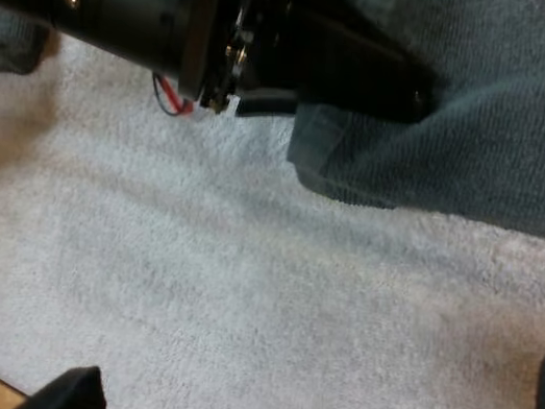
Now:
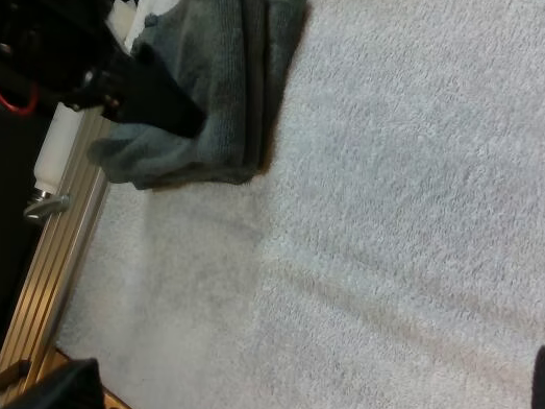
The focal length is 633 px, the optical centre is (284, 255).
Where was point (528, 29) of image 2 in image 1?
out of view
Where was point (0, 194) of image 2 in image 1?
out of view
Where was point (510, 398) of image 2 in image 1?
[313, 277]
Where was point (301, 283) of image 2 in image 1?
[103, 181]
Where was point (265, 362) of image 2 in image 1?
[70, 269]
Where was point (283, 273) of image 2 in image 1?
[84, 172]
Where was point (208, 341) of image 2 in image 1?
[6, 253]
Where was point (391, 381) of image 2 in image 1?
[201, 274]
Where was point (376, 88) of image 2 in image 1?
out of view
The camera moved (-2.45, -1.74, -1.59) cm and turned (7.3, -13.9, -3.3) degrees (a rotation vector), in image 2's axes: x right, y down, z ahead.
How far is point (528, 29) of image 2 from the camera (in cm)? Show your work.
In image 1: out of view, so can't triangulate
Depth ≈ 37.0 cm
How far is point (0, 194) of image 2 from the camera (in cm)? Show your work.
In image 1: out of view, so can't triangulate
Depth ≈ 99.6 cm
